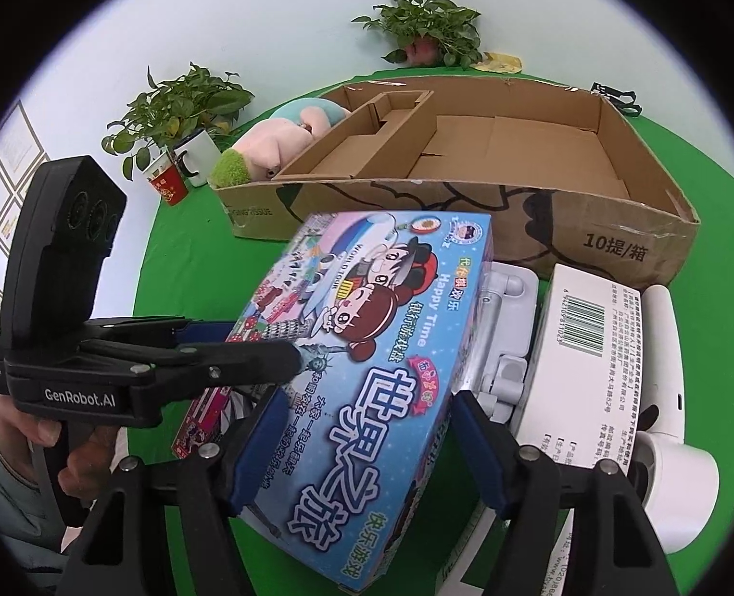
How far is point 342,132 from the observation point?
29.0 centimetres

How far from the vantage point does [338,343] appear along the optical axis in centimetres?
12.4

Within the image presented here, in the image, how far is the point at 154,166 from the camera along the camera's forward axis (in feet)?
1.402

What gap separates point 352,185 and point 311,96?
3.057ft

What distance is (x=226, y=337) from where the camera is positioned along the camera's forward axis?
0.166 m

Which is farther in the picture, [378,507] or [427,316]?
[427,316]

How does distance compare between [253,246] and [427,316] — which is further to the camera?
[253,246]

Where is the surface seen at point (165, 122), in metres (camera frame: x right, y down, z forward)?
(-0.523, -0.467, 0.536)

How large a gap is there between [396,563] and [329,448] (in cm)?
7.7

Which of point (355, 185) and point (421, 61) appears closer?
point (355, 185)

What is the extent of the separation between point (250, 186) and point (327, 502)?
0.234 m

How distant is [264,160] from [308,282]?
0.506 ft

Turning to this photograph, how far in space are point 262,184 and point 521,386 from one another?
229mm

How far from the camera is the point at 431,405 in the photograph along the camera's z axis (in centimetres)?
9.6

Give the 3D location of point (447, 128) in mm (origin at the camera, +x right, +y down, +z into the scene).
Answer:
(114, -245, 363)

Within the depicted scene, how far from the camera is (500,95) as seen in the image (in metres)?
0.332

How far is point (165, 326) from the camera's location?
5.74 inches

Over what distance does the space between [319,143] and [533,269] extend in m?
0.226

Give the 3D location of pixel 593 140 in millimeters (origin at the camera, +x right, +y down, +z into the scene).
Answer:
(315, -227, 277)

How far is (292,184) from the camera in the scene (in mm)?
205

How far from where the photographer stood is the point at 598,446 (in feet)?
0.265

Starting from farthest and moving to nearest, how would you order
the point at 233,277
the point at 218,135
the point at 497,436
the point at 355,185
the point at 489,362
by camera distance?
1. the point at 218,135
2. the point at 233,277
3. the point at 355,185
4. the point at 489,362
5. the point at 497,436

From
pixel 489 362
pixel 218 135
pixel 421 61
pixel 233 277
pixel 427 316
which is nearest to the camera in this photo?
pixel 427 316
